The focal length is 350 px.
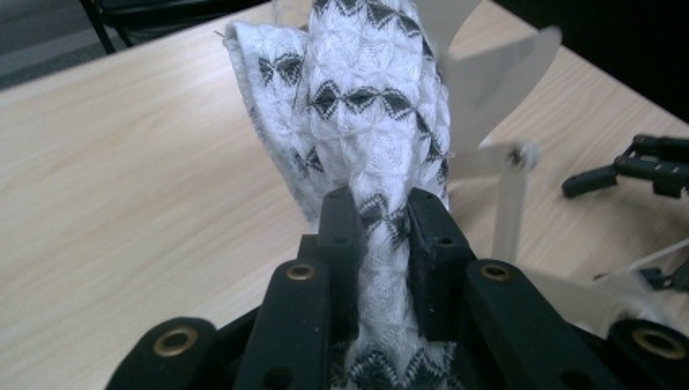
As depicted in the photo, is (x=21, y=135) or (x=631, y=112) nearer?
(x=21, y=135)

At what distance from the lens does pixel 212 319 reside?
23.6 centimetres

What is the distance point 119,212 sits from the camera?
26.9 cm

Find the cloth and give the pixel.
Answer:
(366, 122)

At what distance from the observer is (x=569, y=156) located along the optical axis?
34.4cm

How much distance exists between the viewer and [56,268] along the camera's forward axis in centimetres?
24.2

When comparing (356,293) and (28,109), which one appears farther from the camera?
(28,109)

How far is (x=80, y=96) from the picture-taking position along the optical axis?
0.324 m

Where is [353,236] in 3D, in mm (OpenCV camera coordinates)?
(2, 9, 78)

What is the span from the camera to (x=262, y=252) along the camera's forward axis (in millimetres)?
264

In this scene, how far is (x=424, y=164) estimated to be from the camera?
10.6 cm

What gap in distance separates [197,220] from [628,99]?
0.473m

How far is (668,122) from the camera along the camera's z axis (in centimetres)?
38.7

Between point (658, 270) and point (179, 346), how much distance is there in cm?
31.1

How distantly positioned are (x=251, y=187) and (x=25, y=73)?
1.432m

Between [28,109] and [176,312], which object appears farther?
[28,109]

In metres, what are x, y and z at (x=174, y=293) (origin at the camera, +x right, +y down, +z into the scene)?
(-0.118, 0.068, 0.242)

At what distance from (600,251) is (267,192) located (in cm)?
28.2
